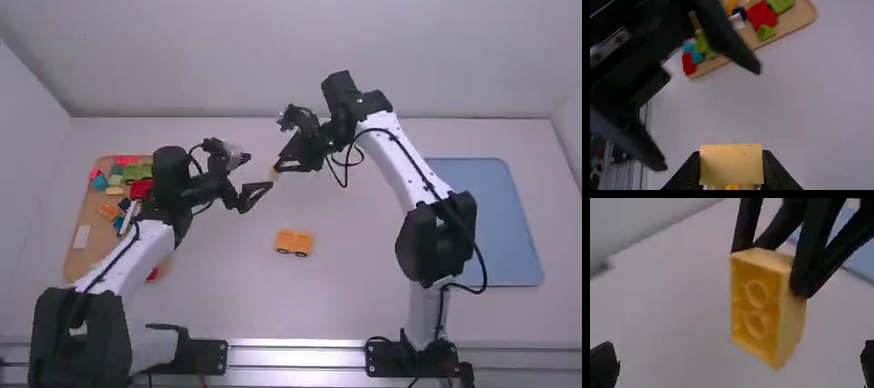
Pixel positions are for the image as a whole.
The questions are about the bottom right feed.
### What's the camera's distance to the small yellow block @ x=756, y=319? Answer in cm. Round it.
About 11cm.

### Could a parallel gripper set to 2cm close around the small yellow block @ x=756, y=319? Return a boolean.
False

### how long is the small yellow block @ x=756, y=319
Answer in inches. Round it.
Probably 2in.

